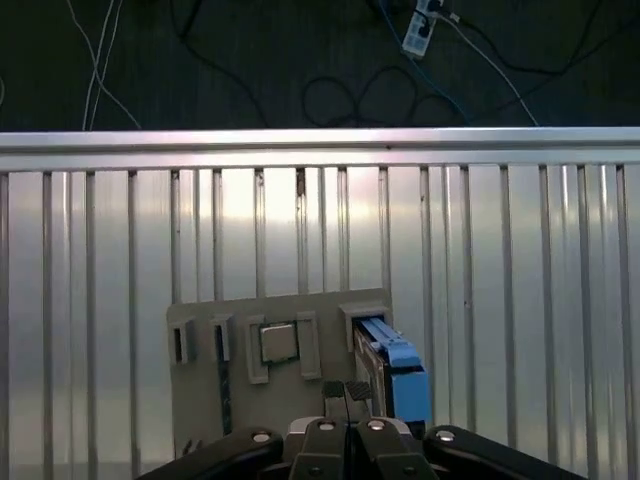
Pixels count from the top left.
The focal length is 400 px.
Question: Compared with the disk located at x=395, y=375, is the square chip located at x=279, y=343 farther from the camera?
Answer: Yep

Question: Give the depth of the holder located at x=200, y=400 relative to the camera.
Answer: 36.2 centimetres

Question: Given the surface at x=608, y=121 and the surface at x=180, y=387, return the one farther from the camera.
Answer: The surface at x=608, y=121

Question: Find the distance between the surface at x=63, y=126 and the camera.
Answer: 121.0 centimetres

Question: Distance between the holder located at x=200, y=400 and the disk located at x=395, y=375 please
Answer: 22.0 centimetres

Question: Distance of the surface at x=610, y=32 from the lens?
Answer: 127.9 centimetres

